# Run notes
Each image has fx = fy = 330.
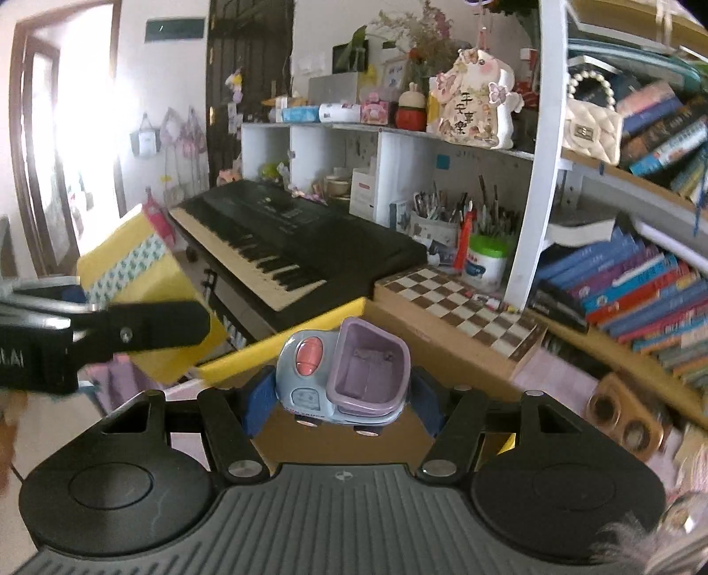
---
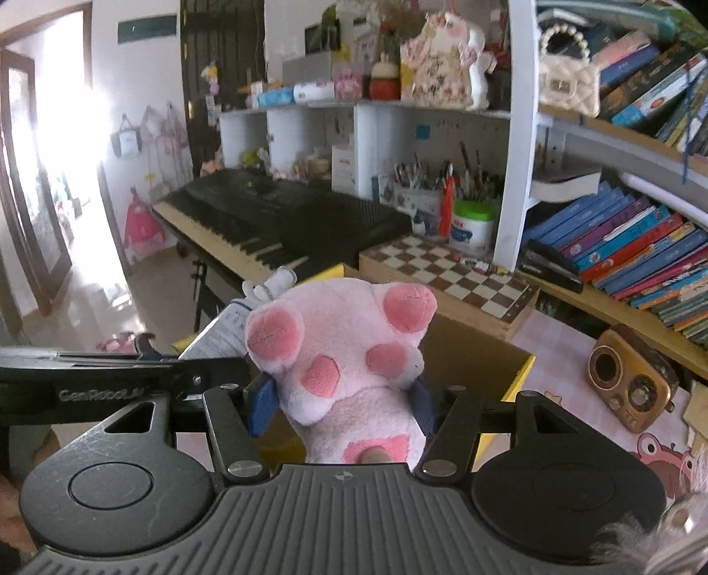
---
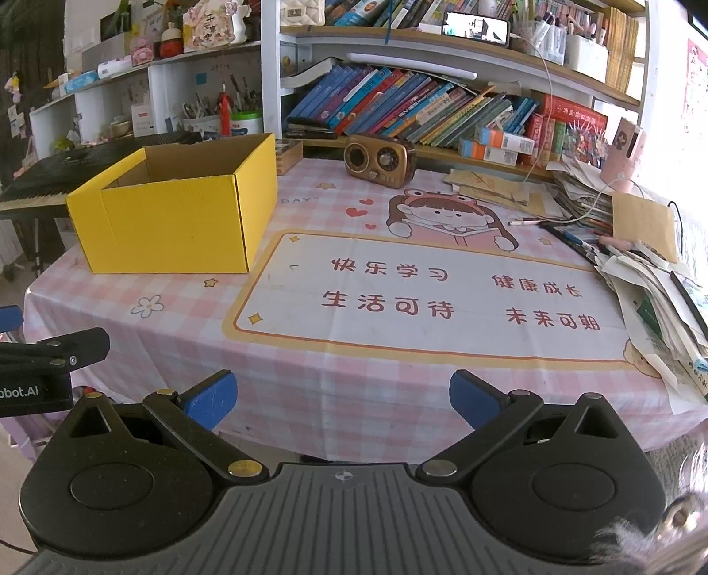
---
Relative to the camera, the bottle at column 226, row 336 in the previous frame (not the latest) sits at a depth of 18.8cm.
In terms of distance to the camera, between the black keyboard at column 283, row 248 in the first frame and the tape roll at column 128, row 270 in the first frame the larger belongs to the black keyboard.
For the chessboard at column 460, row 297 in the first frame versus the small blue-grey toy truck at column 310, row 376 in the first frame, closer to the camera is the small blue-grey toy truck.
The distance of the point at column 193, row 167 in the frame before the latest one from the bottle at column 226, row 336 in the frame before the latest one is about 243.5cm.
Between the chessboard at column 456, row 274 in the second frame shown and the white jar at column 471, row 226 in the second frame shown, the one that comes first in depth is the chessboard.
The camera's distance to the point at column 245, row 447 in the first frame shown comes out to 6.4cm.
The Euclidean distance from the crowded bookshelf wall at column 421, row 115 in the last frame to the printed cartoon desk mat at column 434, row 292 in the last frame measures 57.2cm.
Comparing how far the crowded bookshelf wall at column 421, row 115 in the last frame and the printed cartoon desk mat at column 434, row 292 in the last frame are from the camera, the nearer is the printed cartoon desk mat.
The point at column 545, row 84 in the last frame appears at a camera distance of 65.0cm.
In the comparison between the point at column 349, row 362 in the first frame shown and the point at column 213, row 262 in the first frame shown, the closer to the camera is the point at column 349, row 362 in the first frame shown.
